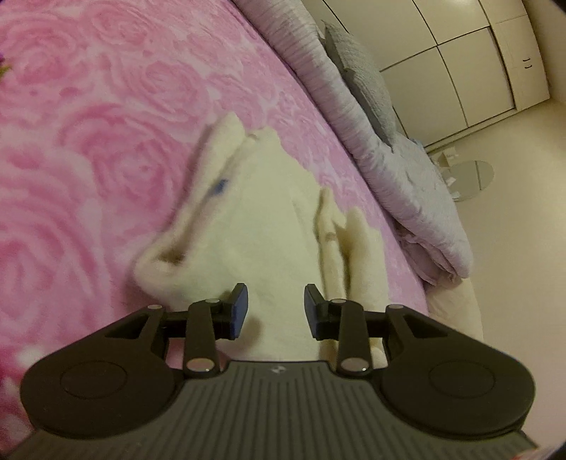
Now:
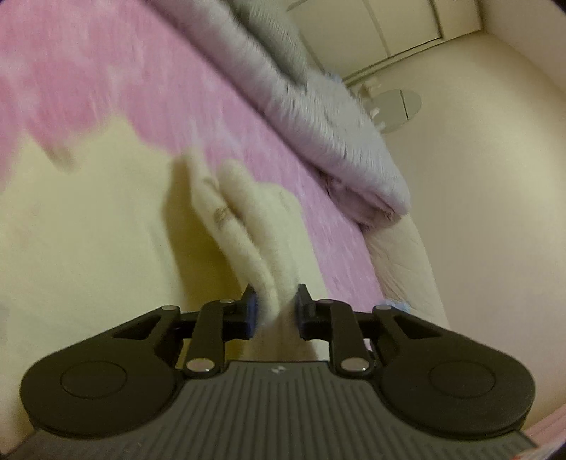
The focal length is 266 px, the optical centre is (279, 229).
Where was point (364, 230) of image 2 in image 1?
[427, 288]
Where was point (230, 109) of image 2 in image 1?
[334, 152]
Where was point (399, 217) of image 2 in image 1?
[460, 280]
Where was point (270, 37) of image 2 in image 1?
[368, 98]
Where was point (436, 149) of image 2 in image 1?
[502, 220]
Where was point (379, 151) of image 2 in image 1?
[450, 213]
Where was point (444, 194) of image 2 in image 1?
[505, 264]
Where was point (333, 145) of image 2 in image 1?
[411, 201]
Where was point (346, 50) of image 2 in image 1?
[429, 118]
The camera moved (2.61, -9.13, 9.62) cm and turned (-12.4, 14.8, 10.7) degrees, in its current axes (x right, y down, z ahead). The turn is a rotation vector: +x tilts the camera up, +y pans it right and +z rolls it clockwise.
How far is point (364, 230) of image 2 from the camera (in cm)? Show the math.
Match in image 1: (427, 288)
Lens distortion: too large to triangulate
Depth: about 122.7 cm
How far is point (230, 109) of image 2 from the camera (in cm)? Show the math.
Match in image 1: (334, 152)
Lens distortion: too large to triangulate
Depth: about 48.6 cm
